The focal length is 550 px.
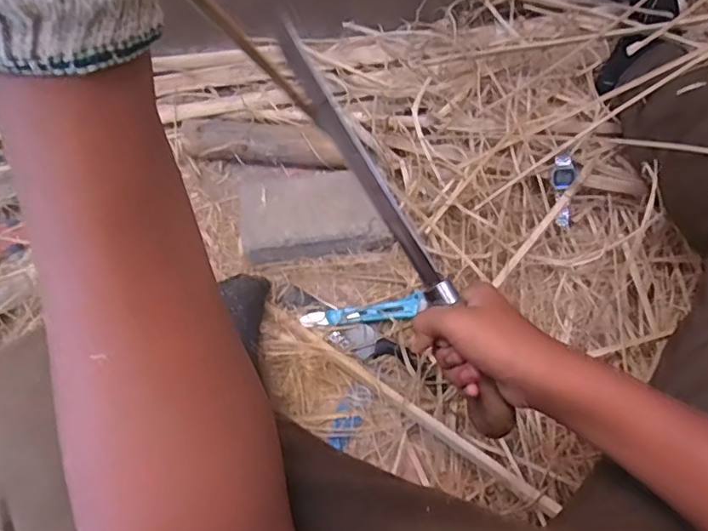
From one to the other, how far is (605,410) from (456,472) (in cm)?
33.8

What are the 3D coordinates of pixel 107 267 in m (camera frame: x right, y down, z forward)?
(-0.080, 0.001, 0.186)

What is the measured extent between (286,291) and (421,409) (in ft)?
0.826

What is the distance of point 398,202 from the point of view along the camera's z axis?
72.6 centimetres

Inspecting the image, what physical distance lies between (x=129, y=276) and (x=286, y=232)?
0.567 meters

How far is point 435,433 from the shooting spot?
641 millimetres

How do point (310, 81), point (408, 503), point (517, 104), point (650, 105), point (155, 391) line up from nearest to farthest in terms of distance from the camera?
point (155, 391)
point (408, 503)
point (310, 81)
point (650, 105)
point (517, 104)

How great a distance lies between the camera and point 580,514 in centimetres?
39.7

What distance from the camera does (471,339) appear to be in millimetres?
391

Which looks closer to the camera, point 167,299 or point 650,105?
point 167,299

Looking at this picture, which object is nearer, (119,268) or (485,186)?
(119,268)

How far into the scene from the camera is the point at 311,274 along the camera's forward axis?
78.3 centimetres

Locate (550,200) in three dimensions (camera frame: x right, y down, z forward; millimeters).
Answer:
(269, -89, 738)

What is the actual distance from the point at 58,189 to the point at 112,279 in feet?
0.106

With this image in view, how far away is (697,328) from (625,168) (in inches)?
13.84

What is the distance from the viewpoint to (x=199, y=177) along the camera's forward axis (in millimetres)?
857

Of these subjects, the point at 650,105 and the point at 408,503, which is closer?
the point at 408,503

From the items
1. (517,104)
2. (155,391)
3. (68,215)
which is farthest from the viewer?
(517,104)

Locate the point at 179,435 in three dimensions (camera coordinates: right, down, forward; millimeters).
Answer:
(-66, 66, 218)

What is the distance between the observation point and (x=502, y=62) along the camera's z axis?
2.587ft

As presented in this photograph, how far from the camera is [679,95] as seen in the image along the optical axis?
66.7cm

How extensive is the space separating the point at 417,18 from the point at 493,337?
0.604m

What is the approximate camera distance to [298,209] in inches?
29.84
